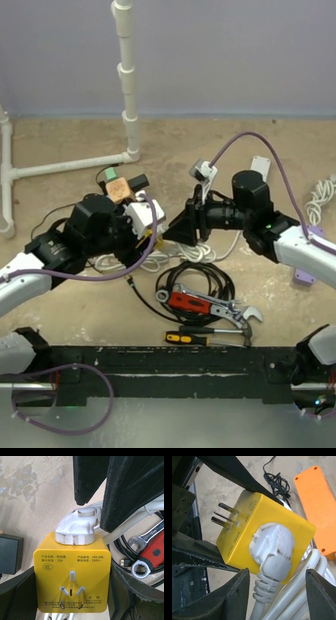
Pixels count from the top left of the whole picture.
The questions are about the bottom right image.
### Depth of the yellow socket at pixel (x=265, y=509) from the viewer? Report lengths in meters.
approximately 0.157 meters

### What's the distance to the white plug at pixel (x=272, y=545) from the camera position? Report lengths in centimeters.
approximately 14.5 centimeters

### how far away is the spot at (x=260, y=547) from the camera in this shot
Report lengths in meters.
approximately 0.152 meters

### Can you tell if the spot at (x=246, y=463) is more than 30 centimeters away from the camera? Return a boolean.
true

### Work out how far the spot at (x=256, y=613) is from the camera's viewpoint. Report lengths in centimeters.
approximately 14.6 centimeters

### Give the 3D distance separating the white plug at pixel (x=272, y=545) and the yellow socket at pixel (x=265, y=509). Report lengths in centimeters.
approximately 2.9 centimeters

